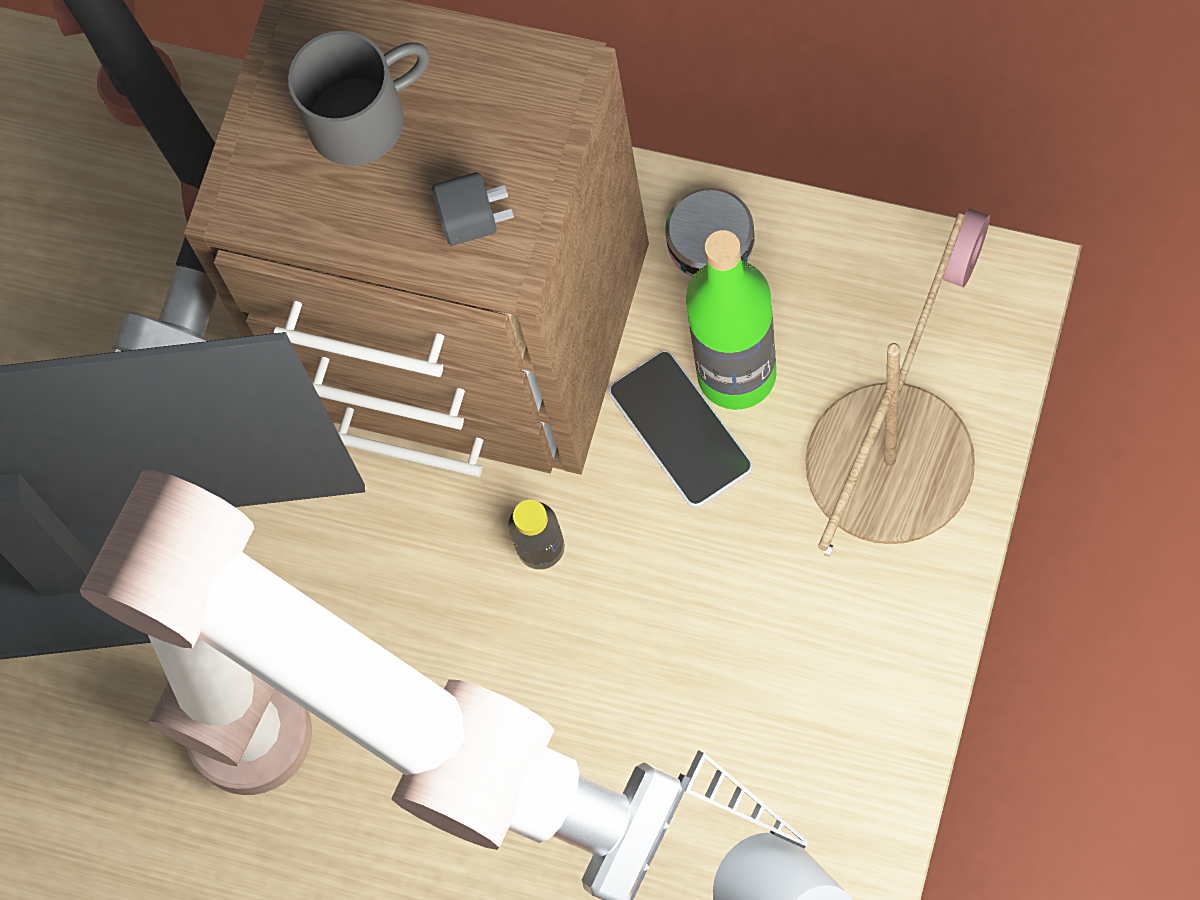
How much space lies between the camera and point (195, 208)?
7.602ft

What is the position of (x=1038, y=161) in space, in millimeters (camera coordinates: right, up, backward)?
(567, 373, -3610)

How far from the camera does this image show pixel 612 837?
6.714ft

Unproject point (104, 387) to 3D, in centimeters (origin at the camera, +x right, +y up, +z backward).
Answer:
(-39.5, 5.0, -222.9)

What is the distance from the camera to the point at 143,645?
8.610 feet

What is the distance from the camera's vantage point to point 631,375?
2663 mm

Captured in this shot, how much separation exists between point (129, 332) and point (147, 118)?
197 mm

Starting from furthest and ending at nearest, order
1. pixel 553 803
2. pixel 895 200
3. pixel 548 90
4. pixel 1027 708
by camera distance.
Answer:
pixel 895 200 → pixel 1027 708 → pixel 548 90 → pixel 553 803

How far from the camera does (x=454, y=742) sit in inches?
78.22

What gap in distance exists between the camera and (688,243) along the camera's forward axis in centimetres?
267.4

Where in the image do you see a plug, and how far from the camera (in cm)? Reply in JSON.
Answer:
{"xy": [468, 208], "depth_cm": 225.0}

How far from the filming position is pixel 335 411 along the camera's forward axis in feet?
8.617

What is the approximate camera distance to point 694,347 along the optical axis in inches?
100.74

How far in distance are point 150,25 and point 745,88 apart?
32.07 inches

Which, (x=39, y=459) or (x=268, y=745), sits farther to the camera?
(x=268, y=745)

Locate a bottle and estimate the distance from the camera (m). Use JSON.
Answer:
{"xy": [731, 326], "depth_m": 2.466}

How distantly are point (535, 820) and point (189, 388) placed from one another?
48.3 centimetres

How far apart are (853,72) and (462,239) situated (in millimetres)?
1507

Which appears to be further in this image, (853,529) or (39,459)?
(853,529)
